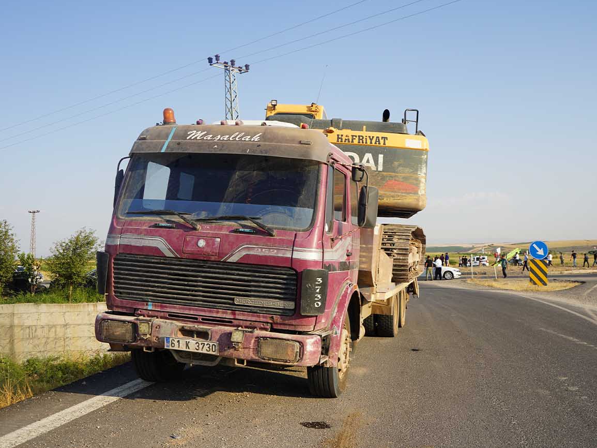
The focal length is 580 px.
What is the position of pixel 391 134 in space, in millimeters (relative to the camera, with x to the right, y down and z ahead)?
(1591, -1533, 9873)

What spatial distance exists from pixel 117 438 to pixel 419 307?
14.3 metres

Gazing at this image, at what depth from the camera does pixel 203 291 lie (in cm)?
523

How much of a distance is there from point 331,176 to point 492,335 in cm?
653

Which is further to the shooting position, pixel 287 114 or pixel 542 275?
pixel 542 275

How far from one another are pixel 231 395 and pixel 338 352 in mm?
1165

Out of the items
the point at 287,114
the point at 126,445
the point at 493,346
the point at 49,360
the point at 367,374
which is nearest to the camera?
the point at 126,445

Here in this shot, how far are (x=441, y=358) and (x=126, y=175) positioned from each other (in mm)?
5068

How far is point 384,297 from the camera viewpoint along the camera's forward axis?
8067 millimetres

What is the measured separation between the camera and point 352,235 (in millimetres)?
6453

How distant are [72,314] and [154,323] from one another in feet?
44.1

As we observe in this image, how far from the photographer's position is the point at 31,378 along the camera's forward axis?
1293 centimetres

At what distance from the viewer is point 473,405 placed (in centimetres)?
558

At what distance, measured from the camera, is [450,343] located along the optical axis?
969cm

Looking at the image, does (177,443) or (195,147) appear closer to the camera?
(177,443)

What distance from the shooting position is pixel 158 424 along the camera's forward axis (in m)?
4.71

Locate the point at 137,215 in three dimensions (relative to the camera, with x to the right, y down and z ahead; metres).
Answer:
(-1.56, -0.08, 5.62)

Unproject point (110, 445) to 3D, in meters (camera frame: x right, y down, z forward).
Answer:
(-1.35, 1.59, 4.17)

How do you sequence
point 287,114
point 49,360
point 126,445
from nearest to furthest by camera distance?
point 126,445 < point 287,114 < point 49,360

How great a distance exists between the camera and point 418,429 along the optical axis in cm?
477

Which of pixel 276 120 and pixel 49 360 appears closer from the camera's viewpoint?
pixel 276 120

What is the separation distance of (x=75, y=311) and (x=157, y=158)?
13.1 metres

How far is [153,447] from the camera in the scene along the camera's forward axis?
13.7 feet
